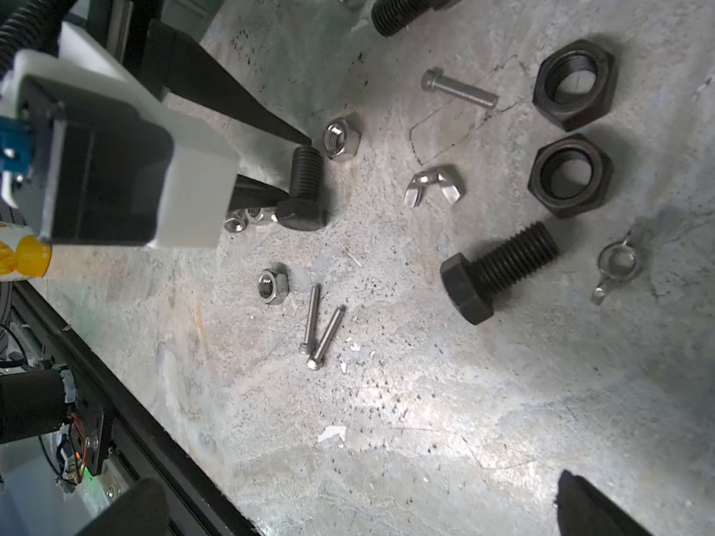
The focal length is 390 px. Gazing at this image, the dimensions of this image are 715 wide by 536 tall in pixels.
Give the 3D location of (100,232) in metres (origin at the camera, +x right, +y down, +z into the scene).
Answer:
(-0.064, -0.008, 0.096)

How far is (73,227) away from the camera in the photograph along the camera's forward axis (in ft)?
0.300

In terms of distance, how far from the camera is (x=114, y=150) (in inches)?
3.58

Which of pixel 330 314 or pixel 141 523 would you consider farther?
pixel 330 314

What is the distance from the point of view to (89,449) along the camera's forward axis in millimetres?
382

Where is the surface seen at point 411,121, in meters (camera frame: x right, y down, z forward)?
(0.026, -0.065, 0.190)

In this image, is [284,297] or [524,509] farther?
[284,297]

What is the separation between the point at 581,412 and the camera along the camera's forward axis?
0.142m

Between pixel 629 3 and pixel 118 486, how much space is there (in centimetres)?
46.7

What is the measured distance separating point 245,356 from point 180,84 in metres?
0.157

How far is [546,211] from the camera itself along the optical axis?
0.501 ft

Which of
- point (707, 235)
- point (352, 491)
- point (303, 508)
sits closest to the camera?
point (707, 235)

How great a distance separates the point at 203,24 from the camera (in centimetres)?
29.9

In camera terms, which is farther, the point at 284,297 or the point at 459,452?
the point at 284,297

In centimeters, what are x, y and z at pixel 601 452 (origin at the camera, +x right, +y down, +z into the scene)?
(8.5, 6.0, 13.8)

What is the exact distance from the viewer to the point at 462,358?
0.556 ft

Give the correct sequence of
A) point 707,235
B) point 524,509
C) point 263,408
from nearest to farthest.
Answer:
point 707,235 < point 524,509 < point 263,408

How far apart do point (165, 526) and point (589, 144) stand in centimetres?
16.4

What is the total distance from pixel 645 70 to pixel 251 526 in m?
0.294

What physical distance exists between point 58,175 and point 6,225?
1.806ft

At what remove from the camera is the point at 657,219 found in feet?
0.433

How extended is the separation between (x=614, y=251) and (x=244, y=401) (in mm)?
221

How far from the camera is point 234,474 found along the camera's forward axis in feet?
0.855
